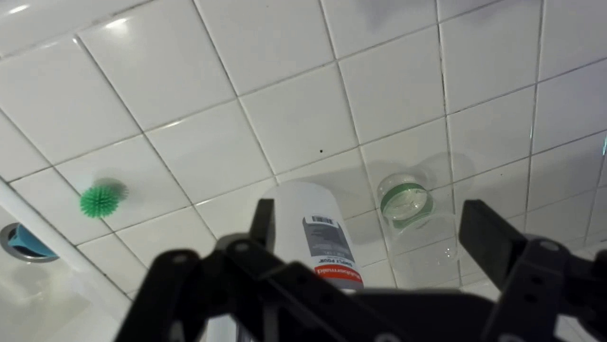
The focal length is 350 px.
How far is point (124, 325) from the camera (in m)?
0.082
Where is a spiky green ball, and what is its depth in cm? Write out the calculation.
Location: (100, 198)
Edge pixels: (99, 185), (99, 217)
Size in the image = 217 - 185 = 32 px
Actual size ≈ 3.6 cm
Depth = focal length · actual size / size in the image = 350 · 3.6 / 32 = 39.4 cm
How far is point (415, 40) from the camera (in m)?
0.365
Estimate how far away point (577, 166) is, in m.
0.501
